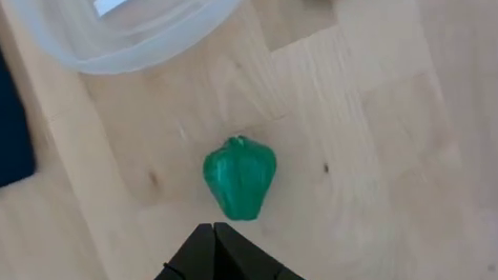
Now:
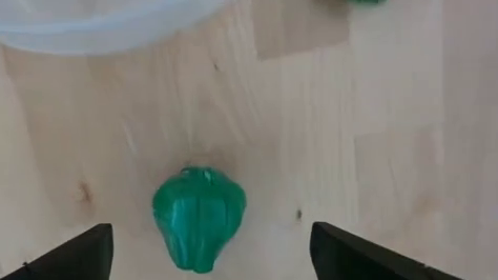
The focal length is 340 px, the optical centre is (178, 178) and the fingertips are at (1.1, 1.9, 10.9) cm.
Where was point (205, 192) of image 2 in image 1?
[240, 153]
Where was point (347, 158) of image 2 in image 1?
[357, 114]
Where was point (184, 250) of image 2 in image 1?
[231, 202]
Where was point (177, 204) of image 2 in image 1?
[220, 164]
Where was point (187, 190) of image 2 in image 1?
[226, 153]
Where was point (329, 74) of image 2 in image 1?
[327, 50]
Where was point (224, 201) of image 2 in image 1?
[256, 158]
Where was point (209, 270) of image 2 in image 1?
[255, 217]
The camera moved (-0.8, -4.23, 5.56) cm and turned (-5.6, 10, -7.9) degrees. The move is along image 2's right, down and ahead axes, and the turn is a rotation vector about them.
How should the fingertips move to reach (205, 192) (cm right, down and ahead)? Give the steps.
In image 1: (240, 153)
Lens distortion: small
Corrected for the turn = (240, 153) rotated by (5.6, -10, 7.9) degrees = (186, 125)
Shift in y = 125 - 192 = -67 px
Pixels from centre = 125 - 178 = -53 px
Depth = (focal length * move down - pixels from centre * move ahead) / shift = (340 * (-4.23) - (-53) * 5.56) / (-67) = (-1438.2 - (-294.68)) / (-67) = -1143.52 / (-67) = 17.1 cm
Right of the camera = (x - centre x) * depth / focal length = (205 - 178) * 17.1 / 340 = 1.4 cm
Down from the camera = (y - centre y) * depth / focal length = (192 - 178) * 17.1 / 340 = 0.7 cm
From the fingertips = (right, down, depth) - fingertips = (1.4, 0.7, 17.1) - (1.1, 1.9, 10.9) = (0.3, -1.2, 6.2) cm
Would the fingertips close on that exact spot? no
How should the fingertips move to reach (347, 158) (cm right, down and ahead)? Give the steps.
In image 1: (357, 114)
Lens distortion: small
Corrected for the turn = (357, 114) rotated by (5.6, -10, 7.9) degrees = (298, 105)
Shift in y = 105 - 158 = -53 px
Pixels from centre = 105 - 178 = -73 px
Depth = (focal length * move down - pixels from centre * move ahead) / shift = (340 * (-4.23) - (-73) * 5.56) / (-53) = (-1438.2 - (-405.88)) / (-53) = -1032.32 / (-53) = 19.5 cm
Right of the camera = (x - centre x) * depth / focal length = (347 - 178) * 19.5 / 340 = 9.7 cm
Down from the camera = (y - centre y) * depth / focal length = (158 - 178) * 19.5 / 340 = -1.1 cm
From the fingertips = (right, down, depth) - fingertips = (9.7, -1.1, 19.5) - (1.1, 1.9, 10.9) = (8.6, -3.0, 8.6) cm
Would the fingertips close on that exact spot? no
